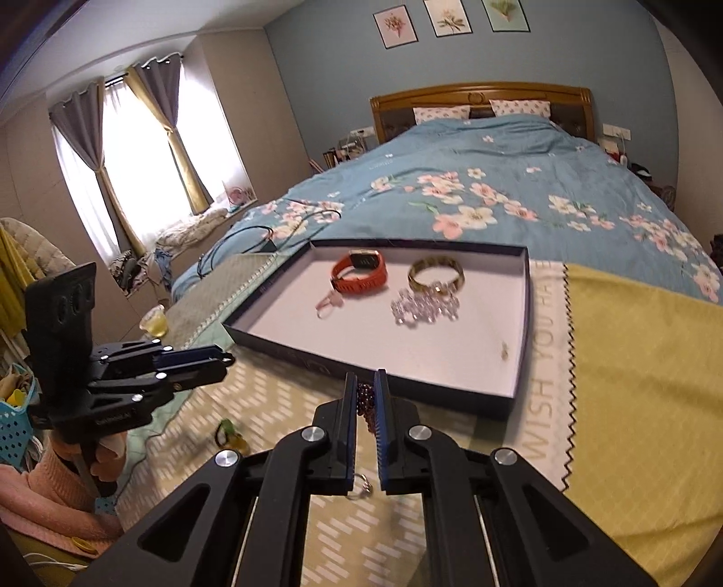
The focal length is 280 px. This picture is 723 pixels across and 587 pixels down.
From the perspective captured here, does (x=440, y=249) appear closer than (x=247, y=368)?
No

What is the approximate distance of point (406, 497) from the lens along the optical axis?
0.478 ft

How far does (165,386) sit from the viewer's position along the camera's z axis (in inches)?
5.78

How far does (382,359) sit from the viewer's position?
237mm

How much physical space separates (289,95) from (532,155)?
2.522 metres

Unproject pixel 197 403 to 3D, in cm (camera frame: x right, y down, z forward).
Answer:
(-17.7, 9.8, 24.7)

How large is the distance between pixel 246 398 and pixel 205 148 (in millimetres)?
2756

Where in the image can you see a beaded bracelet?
(367, 399)

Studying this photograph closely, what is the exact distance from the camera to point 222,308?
38.6cm

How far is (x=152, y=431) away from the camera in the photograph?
0.742ft

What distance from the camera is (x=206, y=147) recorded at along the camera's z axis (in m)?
1.979

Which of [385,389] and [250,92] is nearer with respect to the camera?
[385,389]

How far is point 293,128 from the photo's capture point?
2412mm

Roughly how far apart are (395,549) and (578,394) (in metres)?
0.167

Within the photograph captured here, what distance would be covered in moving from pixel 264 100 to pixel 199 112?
0.650 m

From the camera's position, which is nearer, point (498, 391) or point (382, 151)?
point (498, 391)

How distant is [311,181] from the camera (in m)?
1.264

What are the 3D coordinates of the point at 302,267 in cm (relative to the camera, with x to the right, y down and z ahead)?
(-8.9, -6.5, 39.6)
